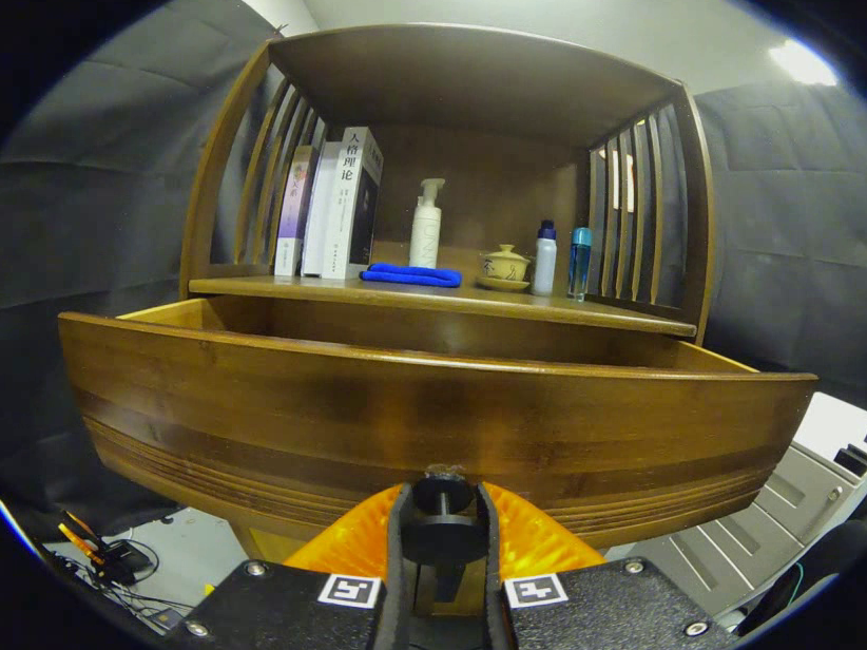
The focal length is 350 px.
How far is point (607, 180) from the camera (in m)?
0.489
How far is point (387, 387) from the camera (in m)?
0.137
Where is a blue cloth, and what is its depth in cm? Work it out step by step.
Position in the image: (399, 274)
Edge pixels: (364, 271), (460, 279)
Size in the image = sqrt((460 - 364)^2 + (279 - 271)^2) = 96 px
Physical size ≈ 13.6 cm
Distance = focal length * physical size / size in the image = 350 * 13.6 / 96 = 49.6 cm
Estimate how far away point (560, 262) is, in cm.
61.3
